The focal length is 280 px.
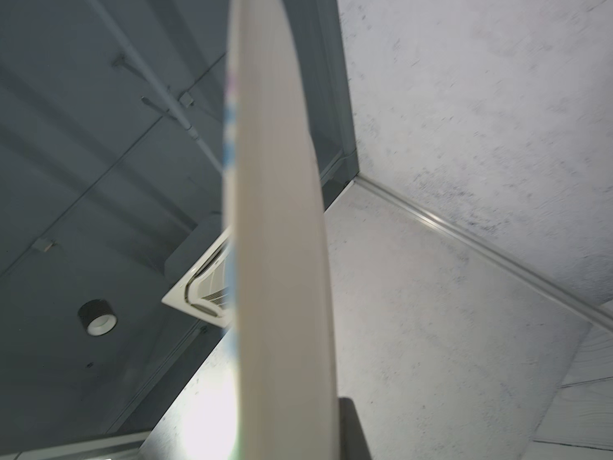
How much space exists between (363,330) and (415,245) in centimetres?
25.1

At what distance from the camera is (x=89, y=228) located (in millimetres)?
1695

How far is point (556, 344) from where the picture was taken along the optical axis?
580 millimetres

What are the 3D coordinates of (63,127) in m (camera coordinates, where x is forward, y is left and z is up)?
(1.431, 1.205, 0.469)

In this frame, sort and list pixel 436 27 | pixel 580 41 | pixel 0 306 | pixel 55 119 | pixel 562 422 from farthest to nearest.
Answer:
pixel 0 306 > pixel 55 119 > pixel 562 422 > pixel 436 27 > pixel 580 41

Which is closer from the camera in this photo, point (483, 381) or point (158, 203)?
point (483, 381)

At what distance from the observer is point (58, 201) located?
153.9 cm

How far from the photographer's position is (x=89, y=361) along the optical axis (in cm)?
202.5

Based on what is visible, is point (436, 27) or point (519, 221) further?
point (519, 221)

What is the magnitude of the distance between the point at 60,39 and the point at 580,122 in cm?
183.8

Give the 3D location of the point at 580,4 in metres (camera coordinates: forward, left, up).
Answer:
(0.314, -0.302, 0.230)

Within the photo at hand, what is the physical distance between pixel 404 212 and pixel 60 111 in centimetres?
166.2

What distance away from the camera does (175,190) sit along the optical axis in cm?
194.9

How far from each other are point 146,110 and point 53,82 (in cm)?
38.9

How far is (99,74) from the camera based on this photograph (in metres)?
1.426

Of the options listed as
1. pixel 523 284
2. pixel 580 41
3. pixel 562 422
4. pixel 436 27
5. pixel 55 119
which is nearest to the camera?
pixel 580 41

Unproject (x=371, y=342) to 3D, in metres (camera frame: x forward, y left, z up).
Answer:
(0.660, -0.160, -0.257)

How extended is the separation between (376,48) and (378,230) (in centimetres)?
40.7

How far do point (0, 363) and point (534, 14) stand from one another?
266.1 centimetres

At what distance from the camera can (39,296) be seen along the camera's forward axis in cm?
165.5

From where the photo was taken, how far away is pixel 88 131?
149.9 centimetres

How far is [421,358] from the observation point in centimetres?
62.5

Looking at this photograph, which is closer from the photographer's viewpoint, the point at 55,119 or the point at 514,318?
the point at 514,318
